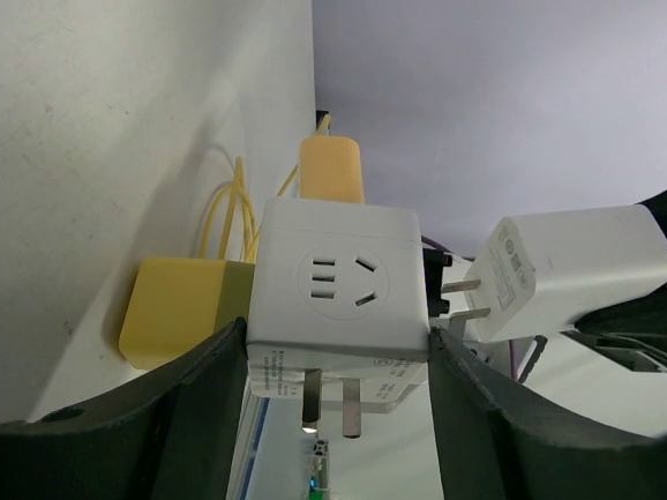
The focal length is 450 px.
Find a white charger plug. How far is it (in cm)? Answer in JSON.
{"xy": [338, 326], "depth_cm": 14.2}
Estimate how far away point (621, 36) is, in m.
0.55
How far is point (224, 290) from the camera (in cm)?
17.3
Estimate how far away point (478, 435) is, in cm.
8.8
